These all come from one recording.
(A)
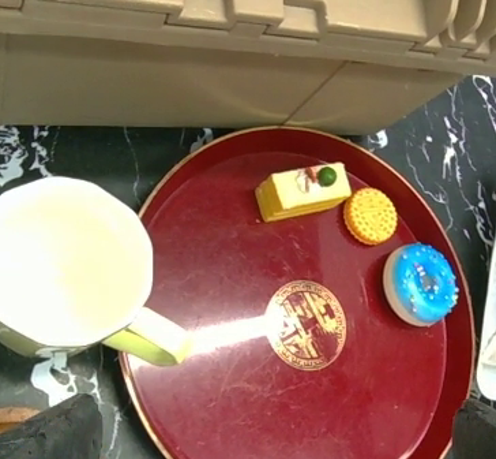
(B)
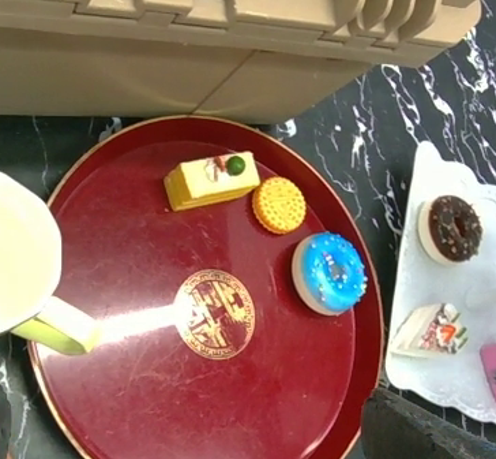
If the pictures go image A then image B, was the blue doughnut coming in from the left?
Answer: No
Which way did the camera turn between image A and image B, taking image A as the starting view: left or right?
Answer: Right
